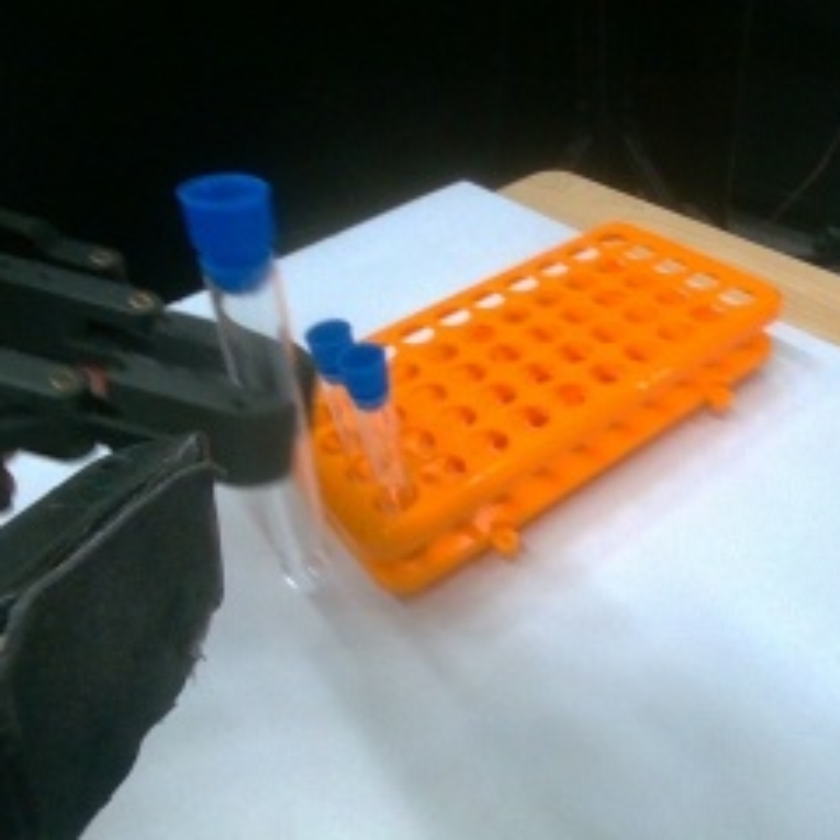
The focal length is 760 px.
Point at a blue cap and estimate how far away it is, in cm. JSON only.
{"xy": [225, 201], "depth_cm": 14.2}
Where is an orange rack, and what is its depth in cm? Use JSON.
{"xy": [554, 362], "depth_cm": 35.1}
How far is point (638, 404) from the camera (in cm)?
33.7
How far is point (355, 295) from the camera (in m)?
0.507
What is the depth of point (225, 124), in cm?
104.5
